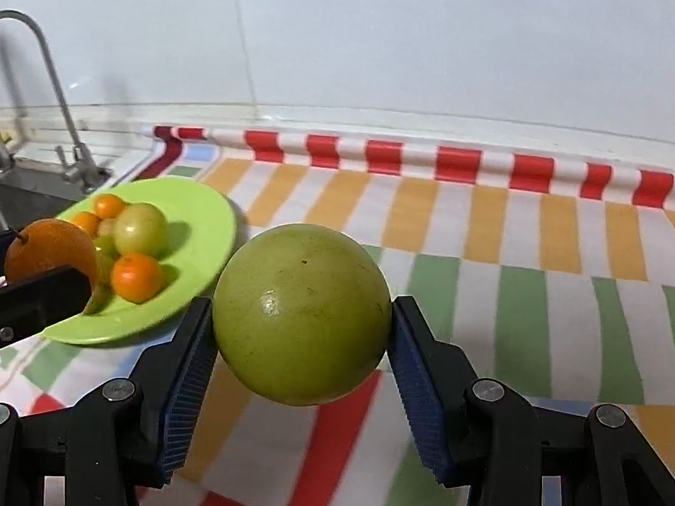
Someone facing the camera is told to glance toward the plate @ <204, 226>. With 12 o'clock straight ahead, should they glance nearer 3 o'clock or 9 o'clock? 3 o'clock
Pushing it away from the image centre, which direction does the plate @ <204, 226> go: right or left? left
